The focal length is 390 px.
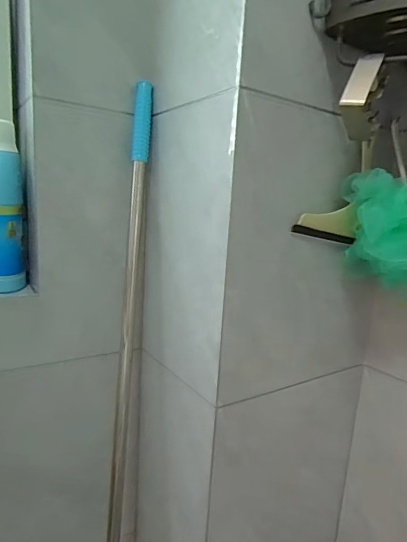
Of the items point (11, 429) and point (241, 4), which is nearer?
point (241, 4)

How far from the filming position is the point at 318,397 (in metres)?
0.630

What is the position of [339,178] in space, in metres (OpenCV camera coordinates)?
(0.198, -0.134, 0.569)

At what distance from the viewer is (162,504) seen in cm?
69.0

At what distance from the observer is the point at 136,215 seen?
62.4 centimetres

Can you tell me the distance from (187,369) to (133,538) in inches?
19.15

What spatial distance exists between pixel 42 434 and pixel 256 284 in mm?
547

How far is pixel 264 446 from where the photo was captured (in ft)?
1.916

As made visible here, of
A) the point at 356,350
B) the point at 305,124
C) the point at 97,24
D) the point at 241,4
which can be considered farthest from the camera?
the point at 356,350

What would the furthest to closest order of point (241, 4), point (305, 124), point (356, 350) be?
point (356, 350) → point (305, 124) → point (241, 4)

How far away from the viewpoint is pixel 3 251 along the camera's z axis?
1.988 feet

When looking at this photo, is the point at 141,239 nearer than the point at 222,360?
No

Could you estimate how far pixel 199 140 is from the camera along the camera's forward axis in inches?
20.56

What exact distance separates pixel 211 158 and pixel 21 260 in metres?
0.348

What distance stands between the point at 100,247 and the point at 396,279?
474mm

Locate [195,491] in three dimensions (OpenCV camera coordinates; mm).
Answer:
(-13, 336, 581)

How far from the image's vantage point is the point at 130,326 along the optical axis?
2.030 ft

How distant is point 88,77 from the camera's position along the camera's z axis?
581 millimetres

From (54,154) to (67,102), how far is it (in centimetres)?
7.6

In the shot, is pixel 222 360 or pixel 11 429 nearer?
pixel 222 360

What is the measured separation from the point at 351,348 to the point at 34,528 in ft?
2.356

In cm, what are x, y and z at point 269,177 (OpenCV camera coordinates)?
(8.4, -11.8, 50.2)

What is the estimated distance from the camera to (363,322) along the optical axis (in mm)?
685
